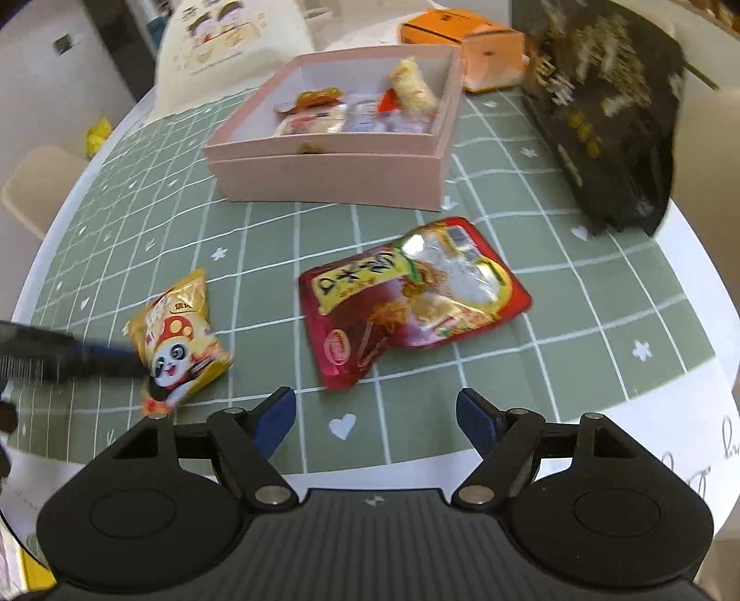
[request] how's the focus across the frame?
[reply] Fairly sharp mid-table, soft at the edges and background
[request] The orange carton at pixel x=434, y=27 vs the yellow snack packet at pixel x=178, y=337: is the first one nearer the camera? (yes/no)
[reply] no
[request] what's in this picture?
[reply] A black gripper is over a table with a green checked cloth, with snack packets, an open pink box, an orange carton and a dark bag on it.
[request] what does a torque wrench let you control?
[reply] How tightly a fastener is turned
[request] Identify the one closer to the camera: the pink box at pixel x=333, y=170 or the white heart at pixel x=342, y=425.
[reply] the white heart
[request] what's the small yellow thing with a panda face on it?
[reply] It's a small snack packet with a cartoon panda printed on it.
